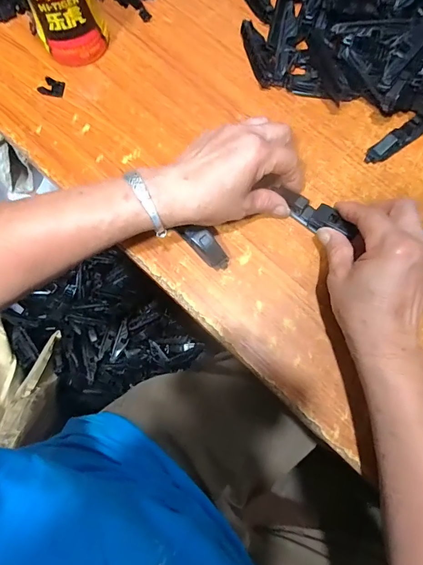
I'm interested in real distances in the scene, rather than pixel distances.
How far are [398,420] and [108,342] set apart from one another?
0.53 metres

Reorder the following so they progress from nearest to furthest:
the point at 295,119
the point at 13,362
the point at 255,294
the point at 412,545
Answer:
the point at 412,545 → the point at 255,294 → the point at 295,119 → the point at 13,362

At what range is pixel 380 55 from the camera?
36.4 cm

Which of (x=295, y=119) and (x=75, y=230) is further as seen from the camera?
(x=295, y=119)

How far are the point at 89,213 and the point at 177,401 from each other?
0.749ft

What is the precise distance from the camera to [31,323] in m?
0.70

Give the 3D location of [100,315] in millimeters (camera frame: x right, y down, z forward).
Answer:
(-212, 63, 690)

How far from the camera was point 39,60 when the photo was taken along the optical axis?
40.0 centimetres

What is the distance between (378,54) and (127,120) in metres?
0.27

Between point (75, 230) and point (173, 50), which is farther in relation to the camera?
point (173, 50)

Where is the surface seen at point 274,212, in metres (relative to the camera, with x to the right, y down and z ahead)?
(0.059, -0.066, 0.342)

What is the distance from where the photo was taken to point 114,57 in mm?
401

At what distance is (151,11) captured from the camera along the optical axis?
410 mm

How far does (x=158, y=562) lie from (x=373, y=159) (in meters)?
0.39

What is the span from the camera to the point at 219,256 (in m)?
0.34

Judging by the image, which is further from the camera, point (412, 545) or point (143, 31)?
point (143, 31)

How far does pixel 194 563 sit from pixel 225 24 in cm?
52.4

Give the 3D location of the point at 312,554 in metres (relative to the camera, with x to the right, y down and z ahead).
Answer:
(0.121, 0.325, 0.434)

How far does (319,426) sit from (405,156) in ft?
0.91

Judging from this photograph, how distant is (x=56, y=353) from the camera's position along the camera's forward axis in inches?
25.61

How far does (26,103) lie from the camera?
1.279 feet

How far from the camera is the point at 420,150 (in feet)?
1.21

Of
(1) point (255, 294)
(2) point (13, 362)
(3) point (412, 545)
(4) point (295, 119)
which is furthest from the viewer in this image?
(2) point (13, 362)
